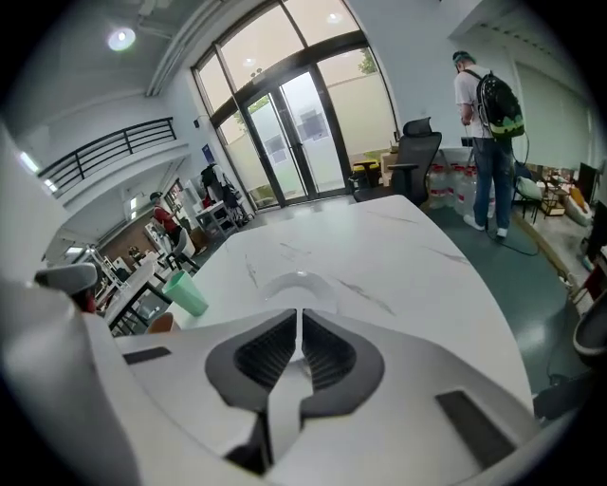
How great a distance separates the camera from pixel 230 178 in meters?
3.089

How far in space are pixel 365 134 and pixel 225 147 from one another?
3.053m

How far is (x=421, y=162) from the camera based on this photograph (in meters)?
0.866

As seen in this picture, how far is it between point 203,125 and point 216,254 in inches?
146.66

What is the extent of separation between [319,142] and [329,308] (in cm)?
275.6

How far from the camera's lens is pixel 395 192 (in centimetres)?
114.4

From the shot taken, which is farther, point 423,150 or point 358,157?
point 358,157

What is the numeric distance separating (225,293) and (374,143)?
2711mm

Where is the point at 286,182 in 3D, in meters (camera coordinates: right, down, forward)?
(-0.315, -1.225, 2.973)

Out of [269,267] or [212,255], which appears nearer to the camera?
[269,267]

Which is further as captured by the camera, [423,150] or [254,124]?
[254,124]

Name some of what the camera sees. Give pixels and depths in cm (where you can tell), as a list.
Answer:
- plate [299, 285]: 24.6 cm
- backpack [498, 102]
- cup [185, 292]: 23.0 cm

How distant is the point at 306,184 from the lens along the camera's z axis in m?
2.795

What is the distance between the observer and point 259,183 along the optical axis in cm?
323.4

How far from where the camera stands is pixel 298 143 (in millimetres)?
2362

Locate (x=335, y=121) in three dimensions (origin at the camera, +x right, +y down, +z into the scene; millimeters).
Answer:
(550, -1922, 1906)

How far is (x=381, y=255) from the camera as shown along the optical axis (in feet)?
0.767

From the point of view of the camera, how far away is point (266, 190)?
3281 mm
